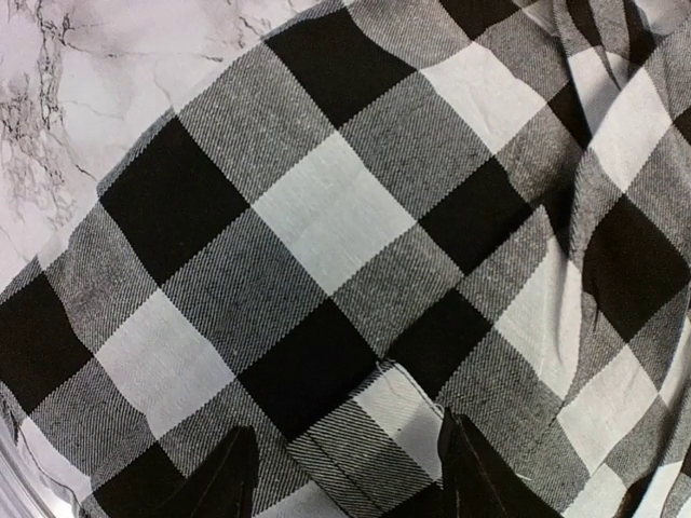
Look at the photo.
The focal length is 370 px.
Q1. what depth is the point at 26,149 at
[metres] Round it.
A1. 0.12 metres

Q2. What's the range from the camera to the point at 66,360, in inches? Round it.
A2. 4 inches

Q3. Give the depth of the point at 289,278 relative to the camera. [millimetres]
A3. 115 millimetres

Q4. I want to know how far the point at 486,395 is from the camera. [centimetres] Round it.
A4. 11 centimetres

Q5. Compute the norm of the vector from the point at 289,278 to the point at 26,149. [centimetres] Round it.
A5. 14 centimetres

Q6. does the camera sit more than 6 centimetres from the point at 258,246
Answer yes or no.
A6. yes

